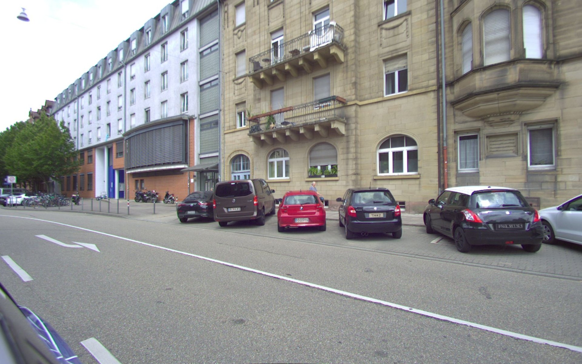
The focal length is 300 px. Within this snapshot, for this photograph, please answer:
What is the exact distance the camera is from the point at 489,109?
1116cm

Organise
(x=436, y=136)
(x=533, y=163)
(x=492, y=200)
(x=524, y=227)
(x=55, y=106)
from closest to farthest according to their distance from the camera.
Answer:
(x=524, y=227)
(x=492, y=200)
(x=533, y=163)
(x=436, y=136)
(x=55, y=106)

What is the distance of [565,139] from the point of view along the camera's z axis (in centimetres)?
1032

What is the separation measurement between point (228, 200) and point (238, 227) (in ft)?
4.15

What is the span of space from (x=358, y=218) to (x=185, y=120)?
2111 cm

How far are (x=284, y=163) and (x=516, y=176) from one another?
14.6m

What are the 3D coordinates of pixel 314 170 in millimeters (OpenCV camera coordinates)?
(1562, -535, 16703)

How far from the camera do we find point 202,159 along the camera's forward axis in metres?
25.2

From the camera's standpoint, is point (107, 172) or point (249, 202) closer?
point (249, 202)

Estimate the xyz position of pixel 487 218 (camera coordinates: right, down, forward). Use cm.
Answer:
(446, 80, 670)

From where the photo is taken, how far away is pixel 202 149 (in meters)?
25.4

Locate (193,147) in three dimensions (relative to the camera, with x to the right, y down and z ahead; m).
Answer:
(-7.90, -2.73, 25.60)

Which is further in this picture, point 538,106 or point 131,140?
point 131,140

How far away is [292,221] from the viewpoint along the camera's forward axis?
1004 cm

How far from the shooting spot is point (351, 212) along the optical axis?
877cm

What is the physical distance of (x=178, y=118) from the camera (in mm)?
25637

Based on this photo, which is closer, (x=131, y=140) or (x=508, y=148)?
(x=508, y=148)

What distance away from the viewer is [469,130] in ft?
40.3

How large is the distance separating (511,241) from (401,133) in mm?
8178

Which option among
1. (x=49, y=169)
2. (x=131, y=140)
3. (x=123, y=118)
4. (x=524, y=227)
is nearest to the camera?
(x=524, y=227)

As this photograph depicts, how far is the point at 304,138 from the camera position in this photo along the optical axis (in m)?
17.2

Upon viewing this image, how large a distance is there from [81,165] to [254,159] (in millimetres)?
33815

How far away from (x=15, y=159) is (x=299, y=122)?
48.2 metres
